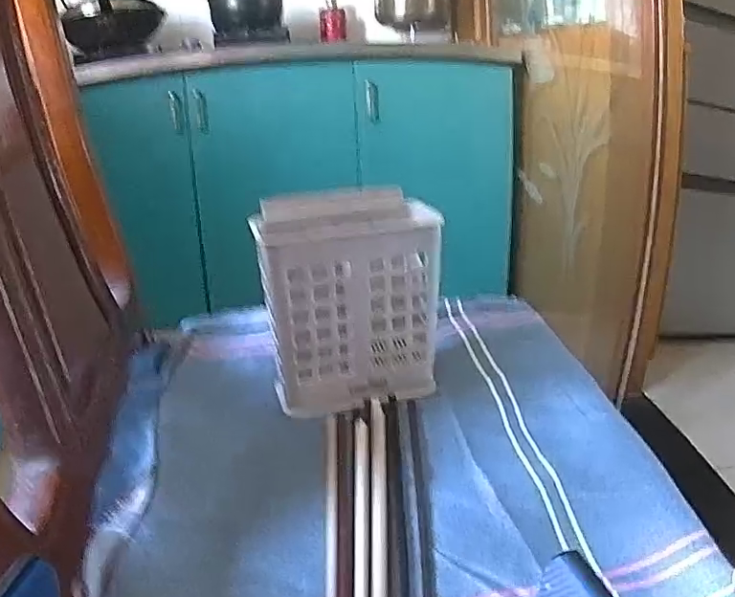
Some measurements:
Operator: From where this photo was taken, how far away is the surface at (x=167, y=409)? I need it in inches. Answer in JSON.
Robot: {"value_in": 17.7}
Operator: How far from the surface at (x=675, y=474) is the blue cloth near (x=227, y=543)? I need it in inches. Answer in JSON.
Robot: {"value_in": 41.5}
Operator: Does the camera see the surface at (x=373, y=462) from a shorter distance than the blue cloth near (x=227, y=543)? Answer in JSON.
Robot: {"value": false}
